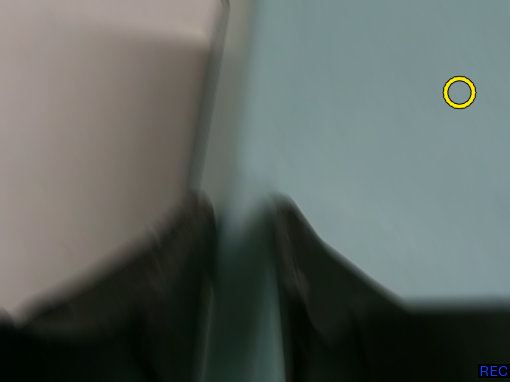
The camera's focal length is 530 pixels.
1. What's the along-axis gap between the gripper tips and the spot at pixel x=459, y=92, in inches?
1.9 inches
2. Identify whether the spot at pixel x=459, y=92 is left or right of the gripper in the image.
right
